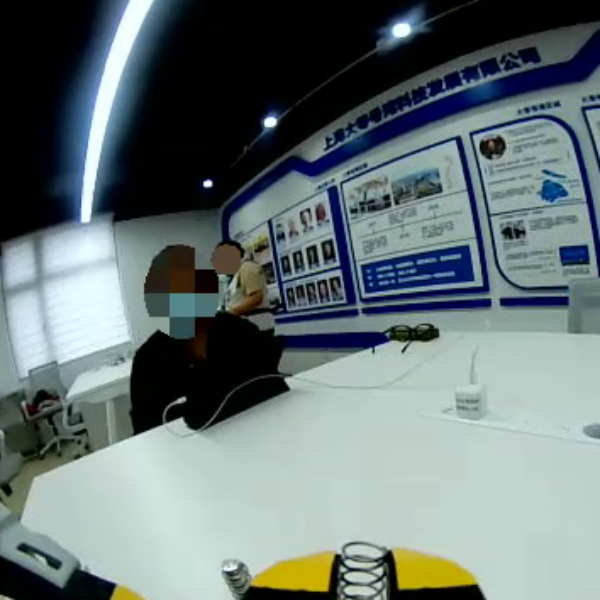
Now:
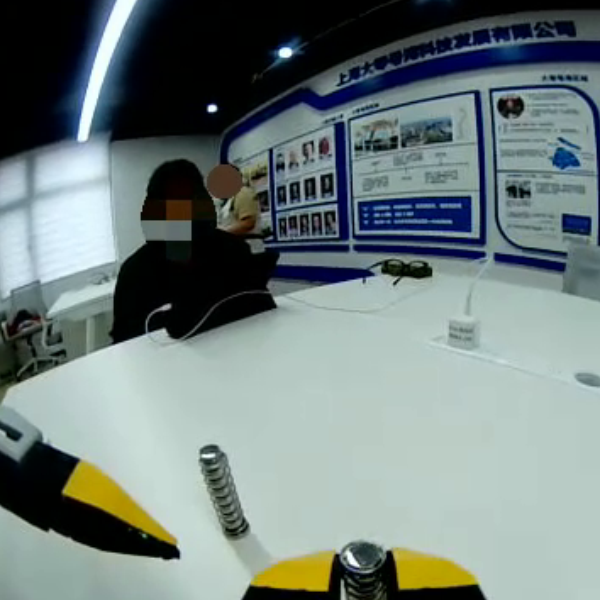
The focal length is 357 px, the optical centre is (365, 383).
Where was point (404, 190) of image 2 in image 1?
[403, 248]
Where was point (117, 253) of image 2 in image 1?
[131, 333]
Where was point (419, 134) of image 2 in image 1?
[410, 190]
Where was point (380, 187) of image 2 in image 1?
[380, 247]
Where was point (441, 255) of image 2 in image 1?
[448, 308]
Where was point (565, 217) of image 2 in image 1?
[562, 250]
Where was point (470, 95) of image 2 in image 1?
[452, 142]
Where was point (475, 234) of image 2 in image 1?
[478, 282]
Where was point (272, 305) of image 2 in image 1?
[285, 388]
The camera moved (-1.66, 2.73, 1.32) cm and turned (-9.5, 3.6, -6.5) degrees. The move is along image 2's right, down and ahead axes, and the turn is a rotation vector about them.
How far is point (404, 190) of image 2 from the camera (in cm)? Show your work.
In image 1: (403, 248)
Lens distortion: too large to triangulate
Estimated depth ≈ 231.9 cm
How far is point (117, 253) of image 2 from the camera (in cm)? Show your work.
In image 1: (131, 333)
Lens distortion: too large to triangulate
Estimated depth ≈ 330.7 cm
